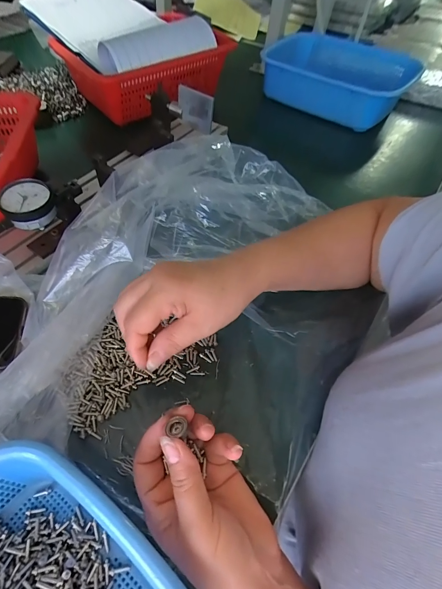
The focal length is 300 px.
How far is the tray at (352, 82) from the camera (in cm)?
62.0
